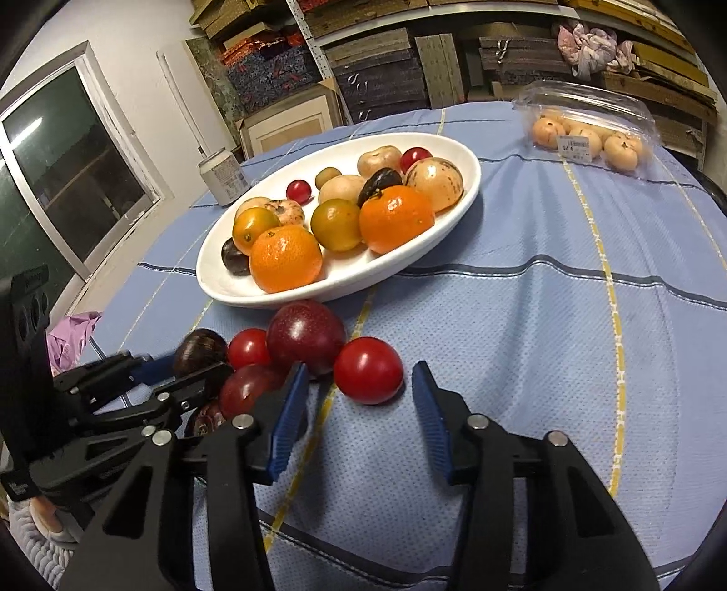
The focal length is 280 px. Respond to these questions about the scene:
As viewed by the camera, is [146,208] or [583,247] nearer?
[583,247]

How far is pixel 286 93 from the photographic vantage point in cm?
115.7

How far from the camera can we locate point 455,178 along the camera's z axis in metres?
0.171

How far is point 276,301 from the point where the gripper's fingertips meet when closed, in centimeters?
5.8

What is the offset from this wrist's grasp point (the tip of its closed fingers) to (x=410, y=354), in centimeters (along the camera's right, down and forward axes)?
(2.5, -0.8, 1.0)

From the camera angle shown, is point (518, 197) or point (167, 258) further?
point (167, 258)

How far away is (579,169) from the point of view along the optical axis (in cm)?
19.1

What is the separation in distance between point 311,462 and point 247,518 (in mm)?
85

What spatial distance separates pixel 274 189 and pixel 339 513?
0.321 m

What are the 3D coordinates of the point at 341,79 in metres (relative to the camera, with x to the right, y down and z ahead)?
(-0.080, -1.018, 1.001)

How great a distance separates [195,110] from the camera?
1052mm

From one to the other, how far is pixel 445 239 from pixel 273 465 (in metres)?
0.168

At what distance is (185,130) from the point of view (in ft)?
3.476

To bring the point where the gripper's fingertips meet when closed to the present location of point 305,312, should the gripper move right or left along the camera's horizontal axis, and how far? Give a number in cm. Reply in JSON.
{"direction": "left", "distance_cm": 2.7}

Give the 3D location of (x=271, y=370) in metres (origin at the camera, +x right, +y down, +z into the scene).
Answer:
(-0.041, 0.033, 0.124)

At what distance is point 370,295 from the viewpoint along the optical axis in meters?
0.174

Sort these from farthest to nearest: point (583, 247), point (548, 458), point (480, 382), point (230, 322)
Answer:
point (230, 322) > point (583, 247) > point (480, 382) > point (548, 458)

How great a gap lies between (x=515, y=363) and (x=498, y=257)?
2.88 inches

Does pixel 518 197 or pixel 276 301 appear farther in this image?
pixel 518 197

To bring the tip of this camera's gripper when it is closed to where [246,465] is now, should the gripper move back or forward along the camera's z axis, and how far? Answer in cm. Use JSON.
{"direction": "back", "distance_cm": 7.0}

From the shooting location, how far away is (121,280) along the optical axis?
958mm

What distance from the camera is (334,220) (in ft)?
0.569

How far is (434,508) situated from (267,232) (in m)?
0.176

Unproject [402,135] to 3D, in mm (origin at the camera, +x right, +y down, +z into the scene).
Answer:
(48, -182, 269)

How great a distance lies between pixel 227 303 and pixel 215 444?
0.114 metres

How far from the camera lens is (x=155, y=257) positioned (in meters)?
0.389

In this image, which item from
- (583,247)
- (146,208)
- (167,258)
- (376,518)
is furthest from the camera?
(146,208)
